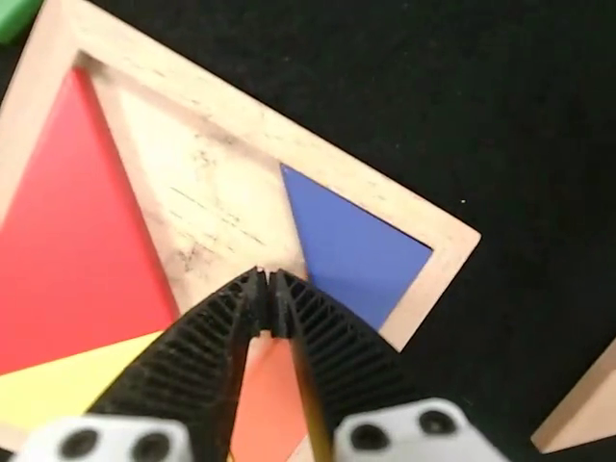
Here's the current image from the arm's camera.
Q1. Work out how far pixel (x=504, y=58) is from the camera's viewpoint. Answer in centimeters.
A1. Roughly 12.1 cm.

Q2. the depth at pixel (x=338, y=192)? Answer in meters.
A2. 0.122 m, roughly.

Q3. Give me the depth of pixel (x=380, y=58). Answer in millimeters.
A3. About 117 mm from the camera.

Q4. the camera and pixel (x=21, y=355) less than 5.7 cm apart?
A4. no

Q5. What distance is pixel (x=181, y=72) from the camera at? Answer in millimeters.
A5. 111 mm from the camera.

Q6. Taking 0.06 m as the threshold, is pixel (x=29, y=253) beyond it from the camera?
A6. yes

